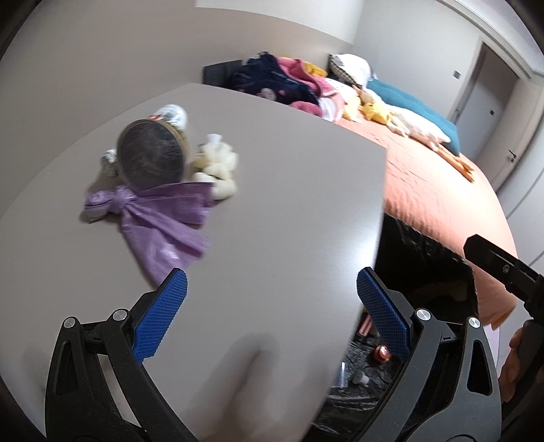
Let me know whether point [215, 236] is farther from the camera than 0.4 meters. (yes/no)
No
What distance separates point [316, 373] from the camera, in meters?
Roughly 0.119 meters
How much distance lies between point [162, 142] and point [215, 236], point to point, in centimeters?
Roughly 9.9 centimeters
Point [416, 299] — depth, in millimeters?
Roughly 415 millimeters
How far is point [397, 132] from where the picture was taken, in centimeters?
Roughly 116.0 centimeters
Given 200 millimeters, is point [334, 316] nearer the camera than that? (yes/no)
Yes
